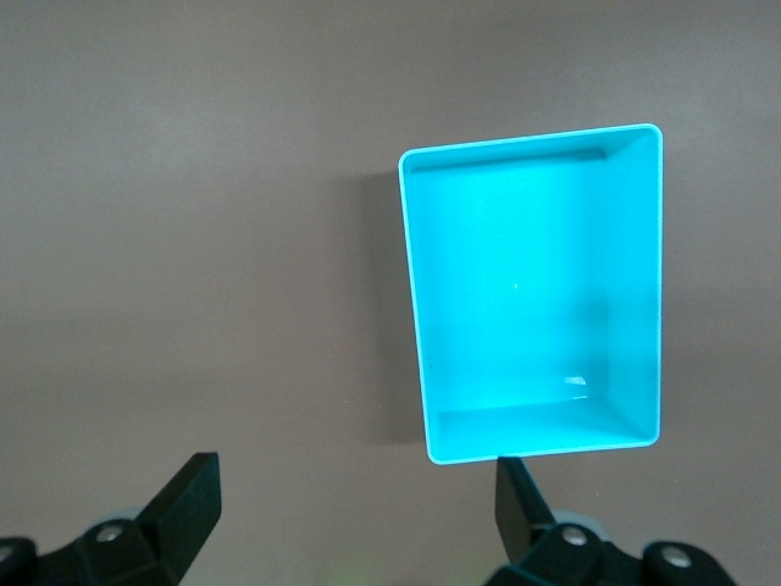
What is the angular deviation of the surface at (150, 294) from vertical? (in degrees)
90
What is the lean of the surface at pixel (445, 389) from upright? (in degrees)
89
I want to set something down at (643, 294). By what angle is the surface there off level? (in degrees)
87
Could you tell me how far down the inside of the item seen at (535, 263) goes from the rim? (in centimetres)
10.6
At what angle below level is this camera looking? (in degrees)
79
